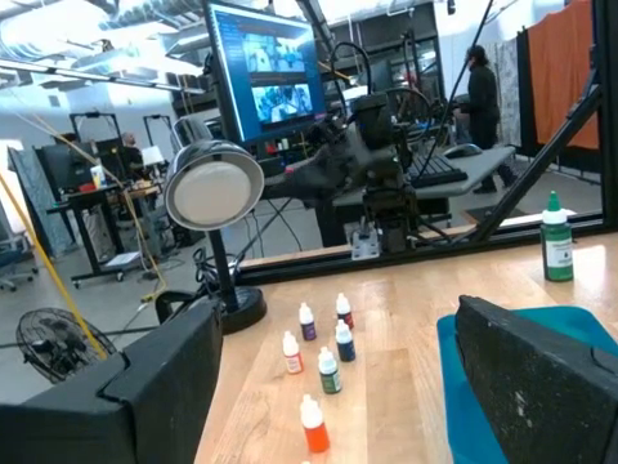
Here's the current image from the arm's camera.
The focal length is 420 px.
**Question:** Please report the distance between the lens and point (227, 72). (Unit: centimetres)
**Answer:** 113.3 cm

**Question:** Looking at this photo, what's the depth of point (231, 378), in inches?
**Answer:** 19.6 in

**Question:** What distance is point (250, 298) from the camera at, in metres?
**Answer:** 0.677 m

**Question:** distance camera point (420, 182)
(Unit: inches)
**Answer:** 41.3 in

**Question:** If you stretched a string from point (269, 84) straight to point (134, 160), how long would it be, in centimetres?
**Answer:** 294.5 cm

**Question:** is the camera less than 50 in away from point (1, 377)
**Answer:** No

